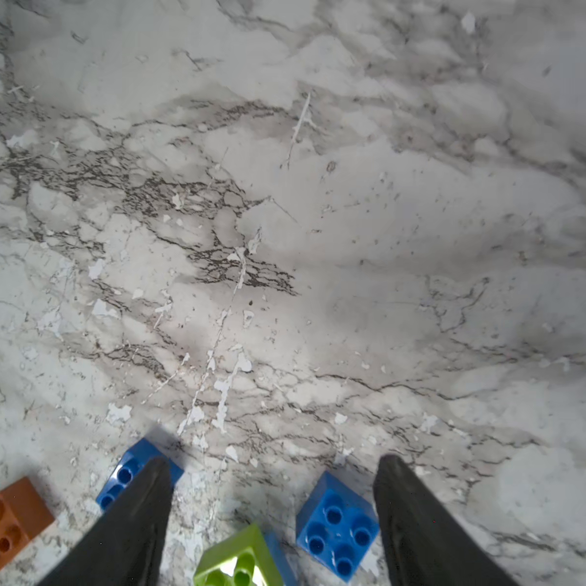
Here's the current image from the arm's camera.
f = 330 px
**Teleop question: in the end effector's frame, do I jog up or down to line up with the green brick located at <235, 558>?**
Down.

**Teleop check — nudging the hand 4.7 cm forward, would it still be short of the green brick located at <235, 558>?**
No.

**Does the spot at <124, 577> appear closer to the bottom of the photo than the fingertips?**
Yes.

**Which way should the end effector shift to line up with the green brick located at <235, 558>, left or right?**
Left.

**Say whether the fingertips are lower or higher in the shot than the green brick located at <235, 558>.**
Higher.

